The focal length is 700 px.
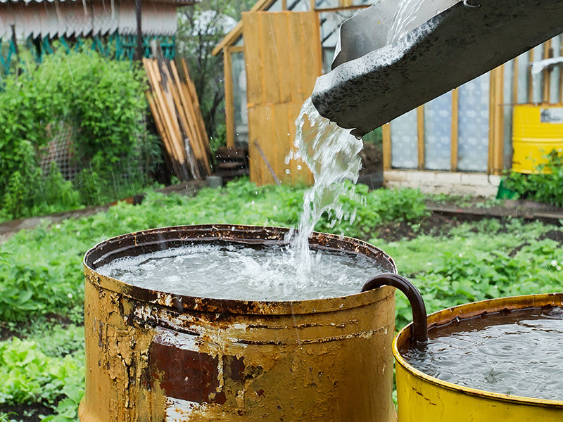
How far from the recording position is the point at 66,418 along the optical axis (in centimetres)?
357

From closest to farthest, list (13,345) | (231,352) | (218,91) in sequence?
(231,352)
(13,345)
(218,91)

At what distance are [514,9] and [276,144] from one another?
9.02 m

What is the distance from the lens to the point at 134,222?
25.0 ft

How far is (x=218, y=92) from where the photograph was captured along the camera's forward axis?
49.6ft

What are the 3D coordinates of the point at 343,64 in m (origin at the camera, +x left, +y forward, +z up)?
(-0.19, 2.19, 0.46)

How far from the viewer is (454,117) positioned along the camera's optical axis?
9972mm

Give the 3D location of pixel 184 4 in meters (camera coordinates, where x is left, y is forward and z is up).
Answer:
(1.95, 13.90, 4.14)

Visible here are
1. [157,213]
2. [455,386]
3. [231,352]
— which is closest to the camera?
[455,386]

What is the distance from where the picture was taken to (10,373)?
14.0 feet

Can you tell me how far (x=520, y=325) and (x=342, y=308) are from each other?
73 centimetres

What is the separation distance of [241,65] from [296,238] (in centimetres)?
1012

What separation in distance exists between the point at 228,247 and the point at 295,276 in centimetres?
50

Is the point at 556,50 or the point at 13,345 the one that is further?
the point at 556,50

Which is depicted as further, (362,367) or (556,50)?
(556,50)

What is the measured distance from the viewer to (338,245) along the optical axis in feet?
10.9

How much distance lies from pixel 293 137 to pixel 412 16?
867 cm

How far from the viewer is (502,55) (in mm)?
2086

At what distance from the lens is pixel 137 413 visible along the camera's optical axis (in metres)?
2.45

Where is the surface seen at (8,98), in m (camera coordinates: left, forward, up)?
(3.54, 8.92, 1.46)

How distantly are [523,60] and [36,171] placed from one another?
22.0 feet

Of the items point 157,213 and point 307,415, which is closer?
point 307,415

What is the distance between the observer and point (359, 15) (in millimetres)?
2495
